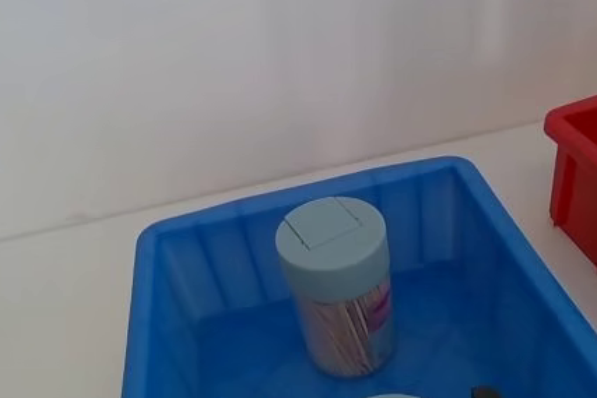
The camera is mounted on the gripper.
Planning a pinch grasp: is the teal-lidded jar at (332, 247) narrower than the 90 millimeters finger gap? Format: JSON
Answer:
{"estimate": true}
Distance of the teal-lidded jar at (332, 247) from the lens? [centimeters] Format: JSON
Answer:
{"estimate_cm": 23.0}
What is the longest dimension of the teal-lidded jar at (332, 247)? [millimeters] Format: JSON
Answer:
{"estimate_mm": 86}
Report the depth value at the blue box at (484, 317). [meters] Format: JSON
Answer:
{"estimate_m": 0.287}
